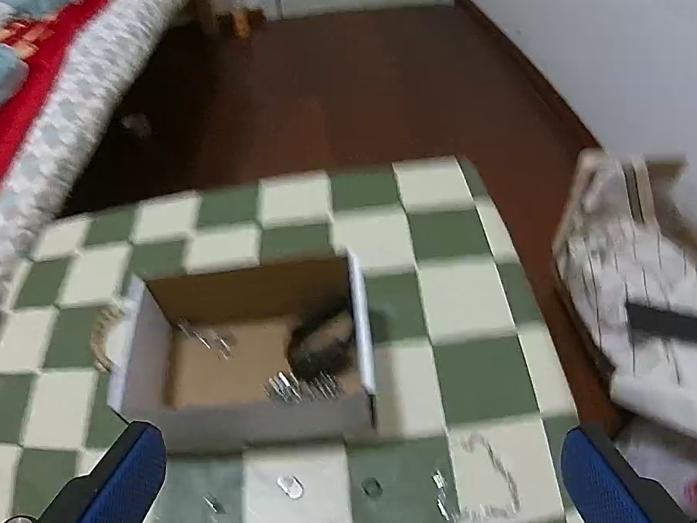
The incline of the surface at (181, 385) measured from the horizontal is 2°.
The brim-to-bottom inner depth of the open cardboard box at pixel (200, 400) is 70 millimeters.
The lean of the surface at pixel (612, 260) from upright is 80°.
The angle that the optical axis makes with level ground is 48°.
